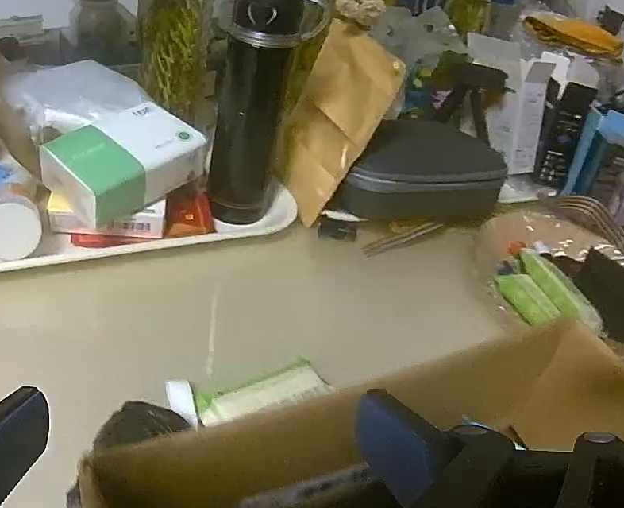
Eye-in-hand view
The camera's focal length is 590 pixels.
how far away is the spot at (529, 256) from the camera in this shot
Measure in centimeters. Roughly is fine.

approx. 58 centimeters

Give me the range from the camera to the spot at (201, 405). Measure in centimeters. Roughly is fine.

approx. 40 centimeters

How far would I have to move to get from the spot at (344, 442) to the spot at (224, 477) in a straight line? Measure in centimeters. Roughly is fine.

approx. 6 centimeters

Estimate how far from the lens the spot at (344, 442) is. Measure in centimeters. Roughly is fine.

approx. 24 centimeters

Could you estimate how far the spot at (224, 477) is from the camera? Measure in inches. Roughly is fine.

approx. 8 inches

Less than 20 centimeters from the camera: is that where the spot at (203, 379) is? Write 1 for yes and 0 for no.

0

